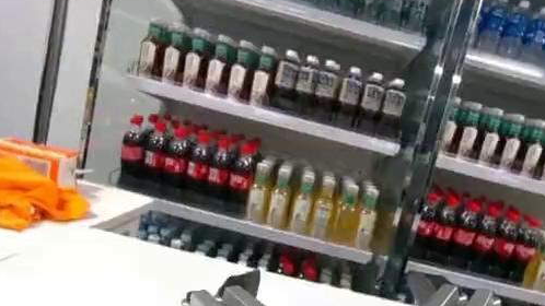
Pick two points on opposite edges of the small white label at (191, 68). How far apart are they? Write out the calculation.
Physical size ≈ 10.1 cm
Opposite edges: (189, 85), (194, 53)
Size in pixels = √((194 - 189)² + (85 - 53)²) = 32 px
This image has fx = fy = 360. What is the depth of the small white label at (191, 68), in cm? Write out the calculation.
Depth = focal length × physical size / size in pixels = 360 × 10.1 / 32 = 113.6 cm
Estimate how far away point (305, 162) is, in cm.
146.6
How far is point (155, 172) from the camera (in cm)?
114.9
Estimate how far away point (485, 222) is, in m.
1.204
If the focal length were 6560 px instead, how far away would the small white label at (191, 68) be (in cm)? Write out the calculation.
Depth = focal length × physical size / size in pixels = 6560 × 10.1 / 32 = 2070.5 cm
